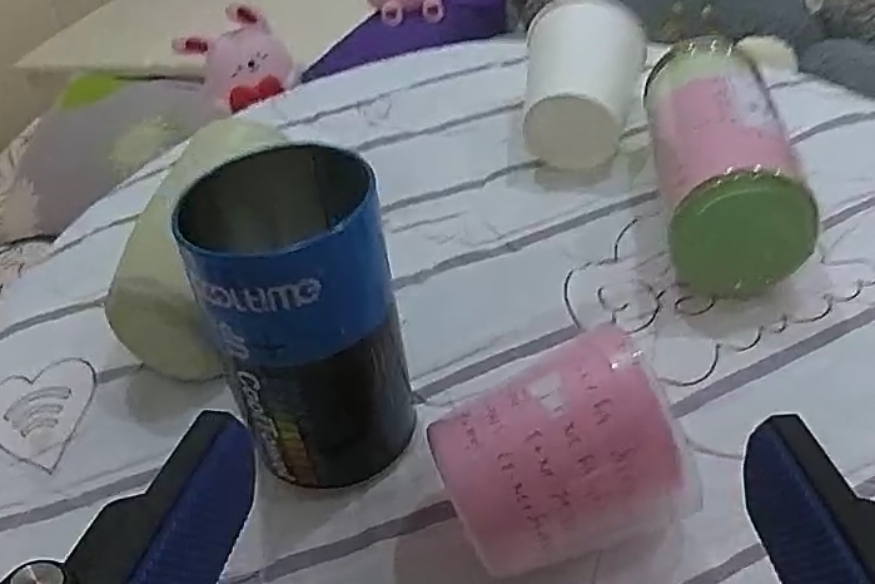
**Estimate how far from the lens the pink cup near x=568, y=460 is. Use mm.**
208 mm.

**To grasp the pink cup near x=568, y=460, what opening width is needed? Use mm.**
66 mm.

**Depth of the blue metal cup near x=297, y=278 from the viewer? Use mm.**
209 mm.

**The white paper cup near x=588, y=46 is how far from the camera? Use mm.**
413 mm.

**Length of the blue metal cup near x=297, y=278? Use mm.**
117 mm.

